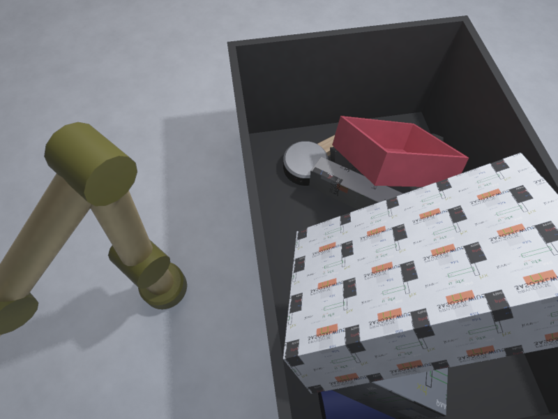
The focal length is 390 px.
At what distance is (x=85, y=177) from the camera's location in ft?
1.11

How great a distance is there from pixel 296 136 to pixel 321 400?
1.615ft

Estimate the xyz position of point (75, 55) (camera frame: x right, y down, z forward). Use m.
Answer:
(-0.479, -0.363, 0.929)

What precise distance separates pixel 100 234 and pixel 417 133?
594mm

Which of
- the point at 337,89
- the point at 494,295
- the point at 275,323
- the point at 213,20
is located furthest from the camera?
the point at 213,20

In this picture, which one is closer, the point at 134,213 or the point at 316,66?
the point at 134,213

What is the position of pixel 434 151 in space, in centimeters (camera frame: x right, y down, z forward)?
(25.8, -9.6, 65.6)

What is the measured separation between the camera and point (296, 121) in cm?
80.4

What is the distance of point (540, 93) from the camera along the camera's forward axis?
2.837 feet

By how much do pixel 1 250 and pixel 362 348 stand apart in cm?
66.7

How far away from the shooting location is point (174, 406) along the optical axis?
0.58 m

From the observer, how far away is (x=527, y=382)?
23.24 inches

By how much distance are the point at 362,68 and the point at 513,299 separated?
20.25 inches

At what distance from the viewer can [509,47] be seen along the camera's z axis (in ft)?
3.06

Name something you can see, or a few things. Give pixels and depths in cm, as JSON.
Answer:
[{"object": "bin", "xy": [396, 163], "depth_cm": 55.5}, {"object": "box", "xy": [427, 280], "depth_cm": 35.7}, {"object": "can", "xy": [302, 161], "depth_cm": 73.8}]

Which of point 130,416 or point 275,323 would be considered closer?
point 275,323

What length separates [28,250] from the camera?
406mm

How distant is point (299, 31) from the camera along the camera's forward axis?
965 millimetres
